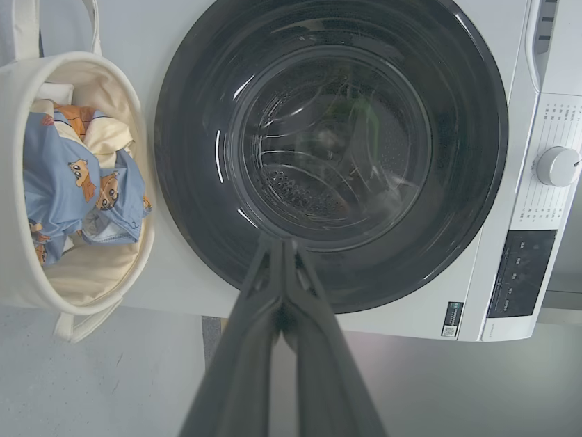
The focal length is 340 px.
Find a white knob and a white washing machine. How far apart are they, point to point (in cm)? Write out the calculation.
White knob: at (558, 168), depth ≈ 45.4 cm
White washing machine: at (430, 97), depth ≈ 45.9 cm
Gap in the image plane ≈ 19.9 cm
Depth gap = 45.9 − 45.4 = 0.5 cm
Total distance = √(gap in the image plane² + depth gap²) = √(19.9² + 0.5²) = 19.9 cm
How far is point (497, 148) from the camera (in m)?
0.43
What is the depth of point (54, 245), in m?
0.44
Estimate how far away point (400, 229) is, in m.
0.51
